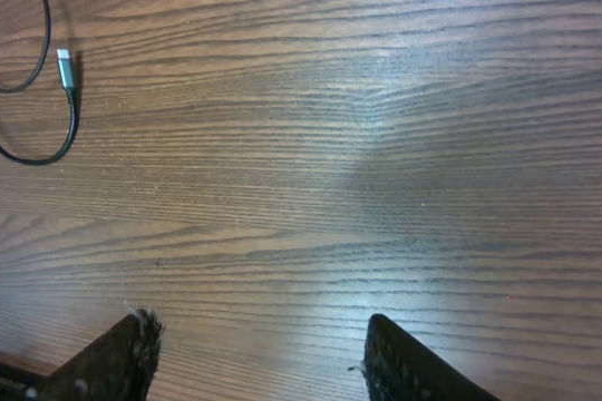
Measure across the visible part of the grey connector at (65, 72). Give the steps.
True span ≈ 3.2 cm
Edges: (62, 49), (69, 91)
Span in pixels = sqrt((69 - 62)^2 + (91 - 49)^2) = 43 px
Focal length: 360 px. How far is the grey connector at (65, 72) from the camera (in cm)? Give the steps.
Depth = focal length * true span / span in pixels = 360 * 3.2 / 43 = 26.8 cm
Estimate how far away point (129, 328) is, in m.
0.081
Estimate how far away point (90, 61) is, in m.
0.281
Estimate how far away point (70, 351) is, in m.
0.397
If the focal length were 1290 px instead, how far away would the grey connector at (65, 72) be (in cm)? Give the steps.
Depth = focal length * true span / span in pixels = 1290 * 3.2 / 43 = 96.0 cm
